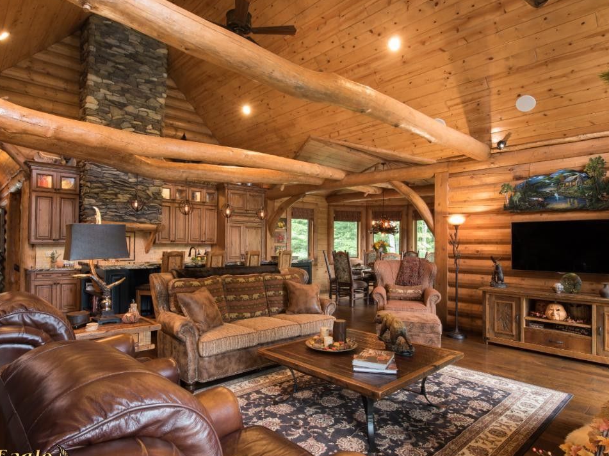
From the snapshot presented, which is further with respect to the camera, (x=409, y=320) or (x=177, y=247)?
(x=177, y=247)

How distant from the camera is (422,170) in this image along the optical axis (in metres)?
6.19

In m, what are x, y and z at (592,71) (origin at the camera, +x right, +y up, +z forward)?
(3.03, 1.64, 4.03)

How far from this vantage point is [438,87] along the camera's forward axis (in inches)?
193

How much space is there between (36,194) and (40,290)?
5.24 feet

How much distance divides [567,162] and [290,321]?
403 centimetres

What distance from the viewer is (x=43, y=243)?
6161 mm

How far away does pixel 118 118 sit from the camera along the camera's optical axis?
6.77 m

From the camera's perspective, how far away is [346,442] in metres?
2.39

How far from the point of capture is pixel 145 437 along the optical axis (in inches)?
26.6

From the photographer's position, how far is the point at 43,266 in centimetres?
626

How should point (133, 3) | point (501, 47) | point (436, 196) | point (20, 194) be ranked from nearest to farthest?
point (133, 3), point (501, 47), point (436, 196), point (20, 194)

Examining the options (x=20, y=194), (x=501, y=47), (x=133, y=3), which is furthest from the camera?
(x=20, y=194)

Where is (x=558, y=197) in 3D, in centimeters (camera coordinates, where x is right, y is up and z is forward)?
(323, 39, 482)

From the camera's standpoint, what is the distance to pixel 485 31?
13.5 feet

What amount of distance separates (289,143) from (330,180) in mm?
1141

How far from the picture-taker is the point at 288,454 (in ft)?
4.79

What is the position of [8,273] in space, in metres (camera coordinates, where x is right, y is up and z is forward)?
(-6.53, -1.01, 7.91)

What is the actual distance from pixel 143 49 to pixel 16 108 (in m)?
4.68

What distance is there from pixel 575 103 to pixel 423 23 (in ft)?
6.51

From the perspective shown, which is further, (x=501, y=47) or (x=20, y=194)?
(x=20, y=194)

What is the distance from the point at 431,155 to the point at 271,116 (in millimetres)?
3059
